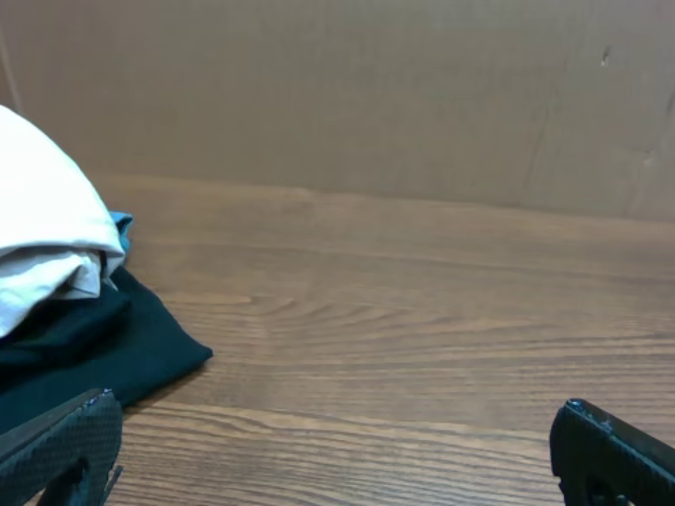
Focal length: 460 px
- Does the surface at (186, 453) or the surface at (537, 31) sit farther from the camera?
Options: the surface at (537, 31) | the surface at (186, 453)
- the surface at (537, 31)
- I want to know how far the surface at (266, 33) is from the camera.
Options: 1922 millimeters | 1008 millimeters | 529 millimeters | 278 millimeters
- 529 millimeters
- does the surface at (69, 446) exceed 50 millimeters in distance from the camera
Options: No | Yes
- Yes
